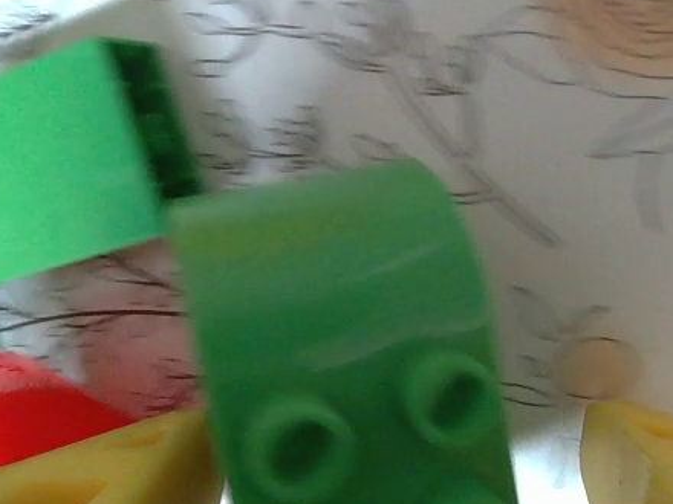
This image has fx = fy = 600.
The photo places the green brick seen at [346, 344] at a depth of 6.9 cm.
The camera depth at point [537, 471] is 10.3 cm.
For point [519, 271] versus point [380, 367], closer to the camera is point [380, 367].
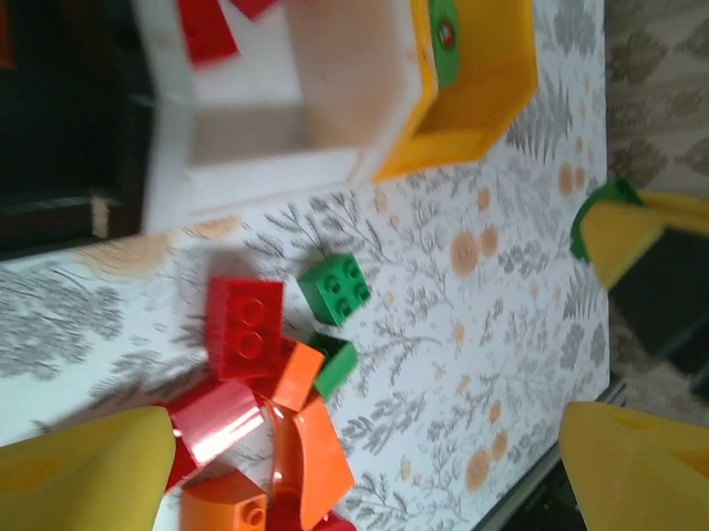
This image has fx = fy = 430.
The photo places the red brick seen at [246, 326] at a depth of 20.8 cm.
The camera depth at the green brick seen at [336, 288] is 24.7 cm.
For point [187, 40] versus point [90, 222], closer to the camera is point [90, 222].
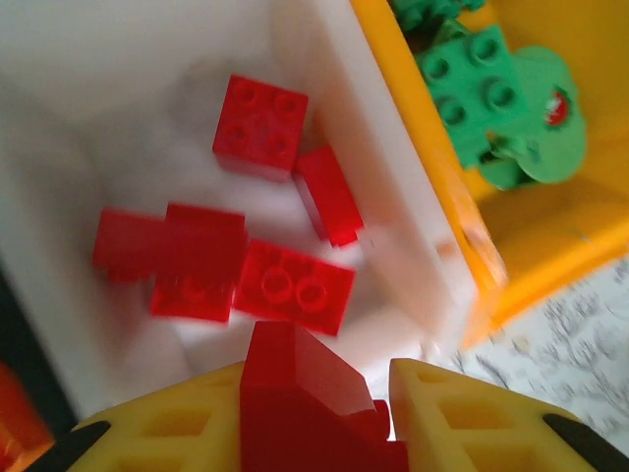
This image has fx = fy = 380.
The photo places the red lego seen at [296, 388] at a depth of 6.7 cm.
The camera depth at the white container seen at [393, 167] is 11.8 cm.
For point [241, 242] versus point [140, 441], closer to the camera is point [140, 441].
